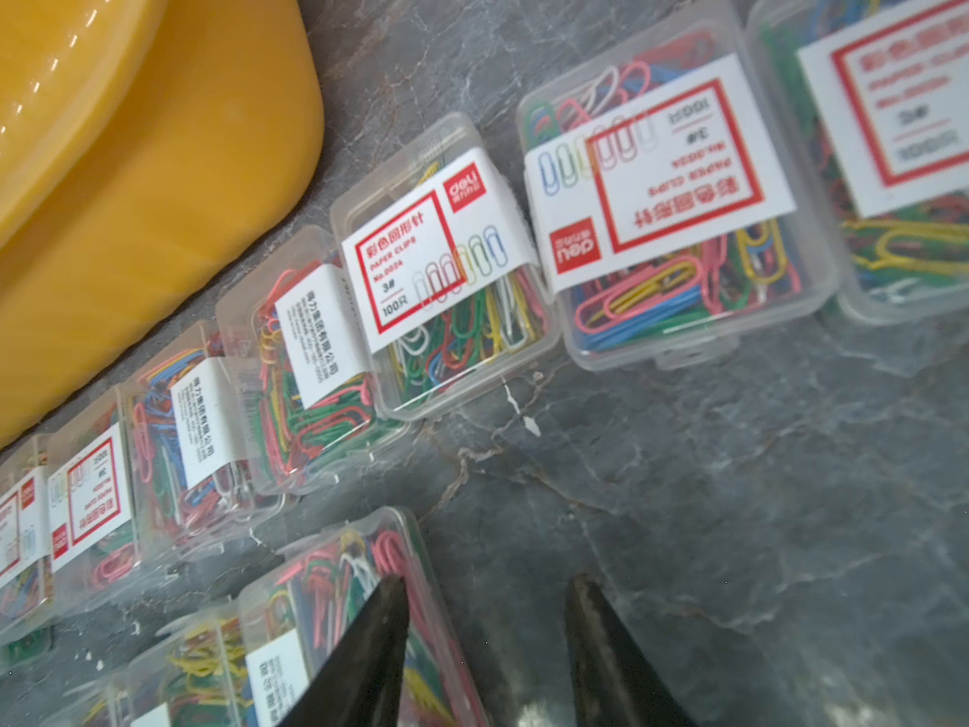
The gap from the gripper tips to the yellow storage box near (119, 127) is around 14.0 cm.
